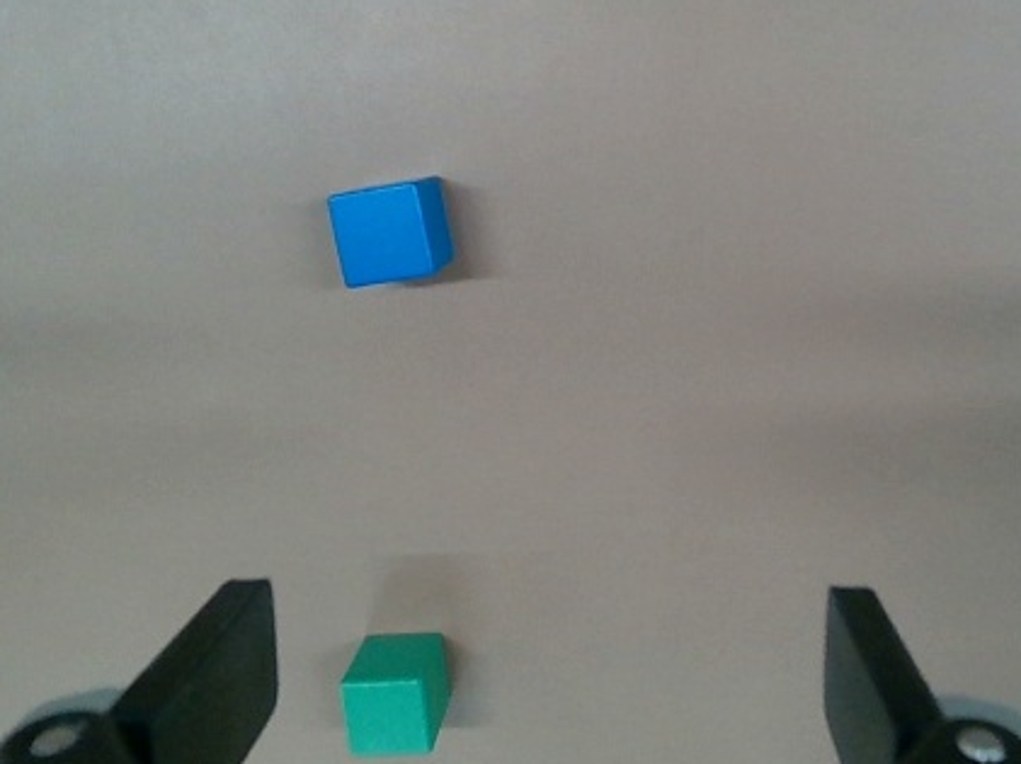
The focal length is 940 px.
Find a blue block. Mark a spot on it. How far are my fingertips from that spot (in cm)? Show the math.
Where the fingertips would meet: at (560, 609), depth ≈ 16.4 cm
Blue block: at (391, 229), depth ≈ 49.2 cm
Ahead = object depth - fingertip depth = 49.2 - 16.4 = 32.8 cm
Right of the fingertips ≈ -11.0 cm
Down from the fingertips ≈ -8.0 cm
Distance = √(ahead² + right² + down²) = √(32.8² + (-11.0)² + (-8.0)²) = 35.5 cm
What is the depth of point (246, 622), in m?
0.138
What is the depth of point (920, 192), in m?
0.525
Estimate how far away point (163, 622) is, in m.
0.590
